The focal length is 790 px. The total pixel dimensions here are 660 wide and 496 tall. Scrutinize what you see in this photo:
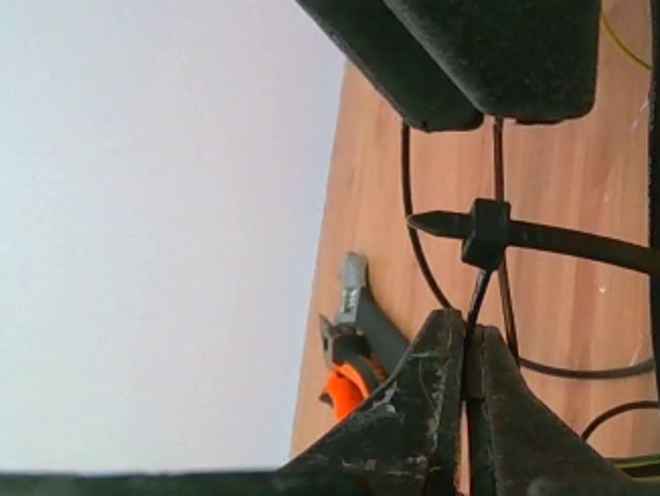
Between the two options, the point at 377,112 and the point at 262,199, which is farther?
the point at 262,199

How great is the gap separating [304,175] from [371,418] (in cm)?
61.2

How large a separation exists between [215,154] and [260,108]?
0.186 ft

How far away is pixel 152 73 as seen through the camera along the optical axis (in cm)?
68.3

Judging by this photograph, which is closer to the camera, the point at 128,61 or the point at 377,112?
the point at 377,112

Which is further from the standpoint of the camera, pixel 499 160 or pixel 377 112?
pixel 377 112

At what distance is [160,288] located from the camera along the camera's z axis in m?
0.664

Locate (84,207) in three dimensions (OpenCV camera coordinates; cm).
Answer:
(-19.0, -3.2, 65.9)

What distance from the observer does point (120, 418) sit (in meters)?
0.646

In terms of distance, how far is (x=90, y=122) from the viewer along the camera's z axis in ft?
2.188

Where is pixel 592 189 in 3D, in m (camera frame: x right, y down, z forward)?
(0.087, -0.020, 0.253)

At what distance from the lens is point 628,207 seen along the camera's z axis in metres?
0.229

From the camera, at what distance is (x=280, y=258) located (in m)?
0.688

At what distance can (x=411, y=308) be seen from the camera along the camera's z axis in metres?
0.415

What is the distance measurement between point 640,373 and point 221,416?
494 mm

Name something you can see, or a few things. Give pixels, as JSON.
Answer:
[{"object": "zip tie", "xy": [488, 231]}, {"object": "wires", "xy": [656, 51]}]

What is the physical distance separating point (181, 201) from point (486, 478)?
24.29 inches

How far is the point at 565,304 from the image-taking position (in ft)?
0.847
